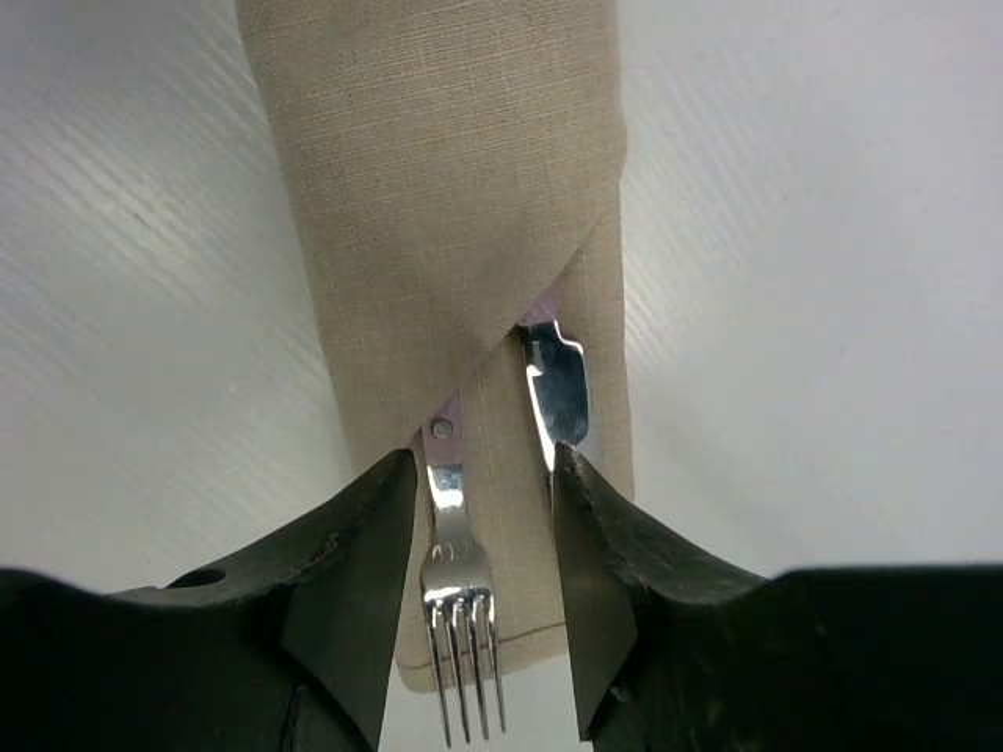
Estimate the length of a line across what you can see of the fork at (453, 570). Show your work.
Physical size: about 2.2 cm
Endpoints: (421, 574), (489, 566)
Apparent size = sqrt((489 - 421)^2 + (574 - 566)^2) = 68 px
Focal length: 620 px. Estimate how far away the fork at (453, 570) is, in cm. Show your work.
Distance = focal length * physical size / apparent size = 620 * 2.2 / 68 = 20.1 cm
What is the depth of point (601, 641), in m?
0.07
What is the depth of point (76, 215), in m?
0.16
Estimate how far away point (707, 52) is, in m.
0.17
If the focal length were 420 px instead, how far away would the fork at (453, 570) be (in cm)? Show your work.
Distance = focal length * physical size / apparent size = 420 * 2.2 / 68 = 13.6 cm
